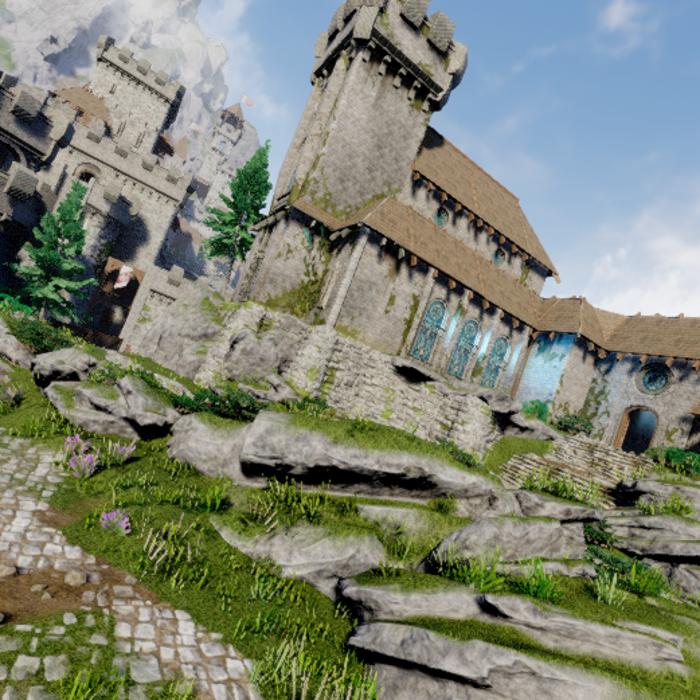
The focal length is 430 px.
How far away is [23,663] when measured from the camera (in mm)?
5024

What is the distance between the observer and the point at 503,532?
29.7 feet

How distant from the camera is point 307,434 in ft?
38.6

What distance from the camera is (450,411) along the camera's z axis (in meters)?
21.9

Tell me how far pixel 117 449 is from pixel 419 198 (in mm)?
23371

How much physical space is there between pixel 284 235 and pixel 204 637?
20.5m

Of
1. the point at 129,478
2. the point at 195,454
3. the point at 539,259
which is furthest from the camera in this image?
the point at 539,259

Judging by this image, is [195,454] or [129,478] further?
[195,454]

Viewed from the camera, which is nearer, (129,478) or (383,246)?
(129,478)

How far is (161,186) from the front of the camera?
52213mm

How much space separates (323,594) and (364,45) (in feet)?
91.8

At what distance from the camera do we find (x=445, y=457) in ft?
39.1

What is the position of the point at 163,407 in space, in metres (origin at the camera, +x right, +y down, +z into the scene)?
(-6.13, 1.89, 13.75)

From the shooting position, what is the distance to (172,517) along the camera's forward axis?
9536 millimetres

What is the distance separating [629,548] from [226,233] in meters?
30.2

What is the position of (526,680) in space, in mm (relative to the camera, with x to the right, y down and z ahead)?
(2440, 4611, 6062)

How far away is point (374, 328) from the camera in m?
23.9

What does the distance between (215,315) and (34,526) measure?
20656 millimetres

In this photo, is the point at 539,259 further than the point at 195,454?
Yes

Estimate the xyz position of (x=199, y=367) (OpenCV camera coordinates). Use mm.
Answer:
(-8110, 936, 22671)

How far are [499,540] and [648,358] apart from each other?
2324cm

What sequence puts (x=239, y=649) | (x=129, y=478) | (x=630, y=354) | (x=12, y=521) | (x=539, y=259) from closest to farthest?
1. (x=239, y=649)
2. (x=12, y=521)
3. (x=129, y=478)
4. (x=630, y=354)
5. (x=539, y=259)

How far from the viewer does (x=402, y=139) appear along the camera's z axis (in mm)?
27118
